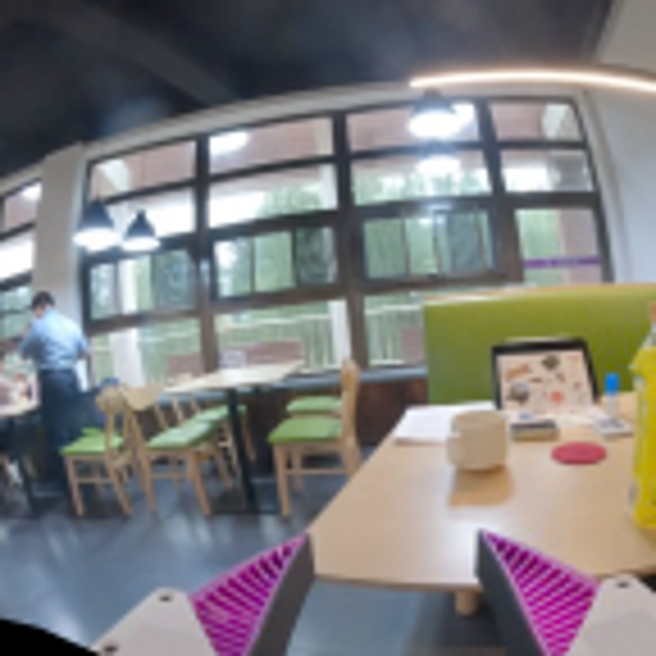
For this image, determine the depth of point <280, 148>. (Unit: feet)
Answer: About 11.0 feet from the camera.
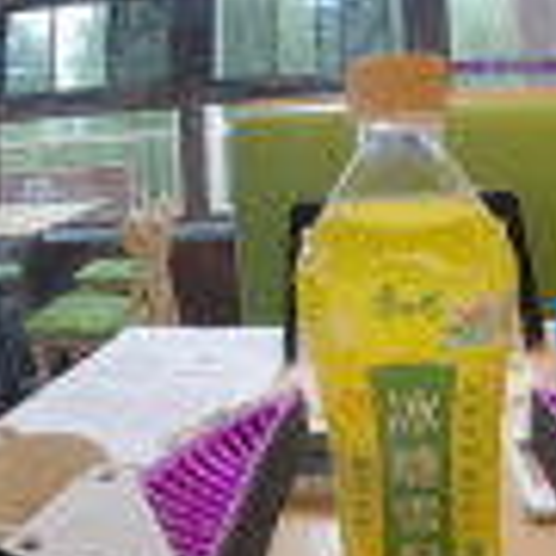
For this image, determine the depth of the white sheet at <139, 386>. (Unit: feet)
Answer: About 1.6 feet from the camera.
